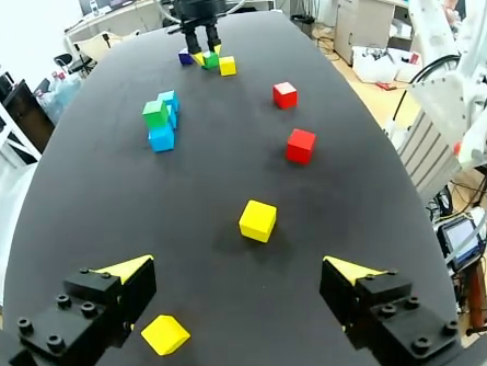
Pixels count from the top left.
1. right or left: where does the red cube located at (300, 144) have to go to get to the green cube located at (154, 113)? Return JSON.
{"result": "left"}
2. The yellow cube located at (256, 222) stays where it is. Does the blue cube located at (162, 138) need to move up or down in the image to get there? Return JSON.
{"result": "down"}
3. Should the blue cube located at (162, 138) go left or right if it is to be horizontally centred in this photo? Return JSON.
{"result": "right"}
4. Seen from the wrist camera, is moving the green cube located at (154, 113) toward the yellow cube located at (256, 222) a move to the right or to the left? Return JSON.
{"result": "right"}
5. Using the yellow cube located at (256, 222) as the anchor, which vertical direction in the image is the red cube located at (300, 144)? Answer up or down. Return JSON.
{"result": "up"}
